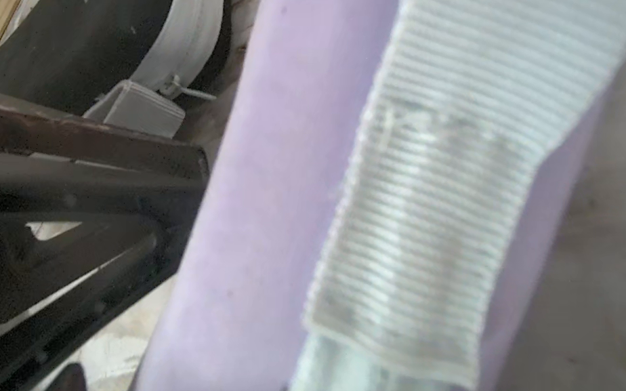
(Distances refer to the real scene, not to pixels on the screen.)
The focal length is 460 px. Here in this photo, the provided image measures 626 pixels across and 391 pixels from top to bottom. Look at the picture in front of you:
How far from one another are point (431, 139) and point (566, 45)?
0.019 metres

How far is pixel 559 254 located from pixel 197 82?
0.359 ft

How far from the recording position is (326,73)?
0.061 meters

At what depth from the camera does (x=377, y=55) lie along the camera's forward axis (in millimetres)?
59

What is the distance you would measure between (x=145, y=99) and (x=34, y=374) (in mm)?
76

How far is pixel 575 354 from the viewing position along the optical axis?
0.303 ft

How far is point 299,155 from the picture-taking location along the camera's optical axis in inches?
2.45

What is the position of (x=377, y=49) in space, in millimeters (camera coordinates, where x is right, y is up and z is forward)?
(8, 18, 59)

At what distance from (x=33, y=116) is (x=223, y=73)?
0.222ft

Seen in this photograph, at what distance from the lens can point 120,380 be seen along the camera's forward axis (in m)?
0.165

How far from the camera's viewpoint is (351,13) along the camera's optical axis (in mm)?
60

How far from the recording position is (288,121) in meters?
0.063

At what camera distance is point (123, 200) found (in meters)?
0.092

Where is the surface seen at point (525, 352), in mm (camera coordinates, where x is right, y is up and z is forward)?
(38, -26, 97)

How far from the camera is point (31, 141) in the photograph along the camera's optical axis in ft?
0.358

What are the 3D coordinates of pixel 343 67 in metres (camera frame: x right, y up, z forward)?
(0.004, 0.016, 0.060)

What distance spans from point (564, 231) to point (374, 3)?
2.34 inches

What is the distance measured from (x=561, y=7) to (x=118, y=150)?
0.103 meters
